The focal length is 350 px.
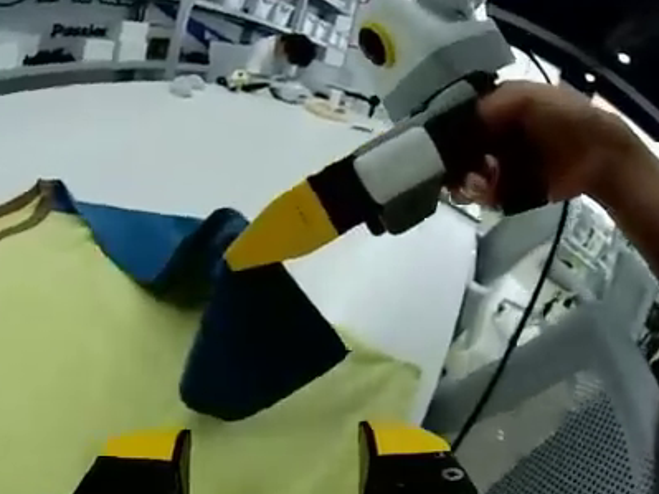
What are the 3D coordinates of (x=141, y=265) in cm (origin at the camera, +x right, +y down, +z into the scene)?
(-16.0, 1.4, 26.9)

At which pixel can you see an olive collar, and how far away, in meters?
[2,210], 0.248 meters

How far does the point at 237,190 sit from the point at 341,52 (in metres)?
4.747

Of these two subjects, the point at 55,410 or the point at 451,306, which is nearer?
the point at 55,410

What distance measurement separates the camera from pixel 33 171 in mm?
336

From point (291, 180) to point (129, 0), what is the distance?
288.4 centimetres

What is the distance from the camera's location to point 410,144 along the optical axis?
0.422ft

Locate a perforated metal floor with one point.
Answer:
(593, 479)

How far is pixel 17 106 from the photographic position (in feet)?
1.727

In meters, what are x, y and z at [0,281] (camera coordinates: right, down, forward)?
(-0.259, 0.023, 0.186)

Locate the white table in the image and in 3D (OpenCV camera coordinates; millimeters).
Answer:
(151, 139), at (-310, -198, 546)

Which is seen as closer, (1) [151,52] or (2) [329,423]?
(2) [329,423]

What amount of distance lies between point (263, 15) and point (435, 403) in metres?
3.528

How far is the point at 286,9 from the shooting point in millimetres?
3028

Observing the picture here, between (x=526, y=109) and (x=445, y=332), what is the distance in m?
0.270

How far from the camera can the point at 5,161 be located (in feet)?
1.083

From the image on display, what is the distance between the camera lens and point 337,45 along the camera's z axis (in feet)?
13.987

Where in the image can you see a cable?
(521,324)

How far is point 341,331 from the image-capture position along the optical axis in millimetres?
299

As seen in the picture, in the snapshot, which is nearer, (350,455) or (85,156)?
(350,455)

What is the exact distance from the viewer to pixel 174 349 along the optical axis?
0.218 metres
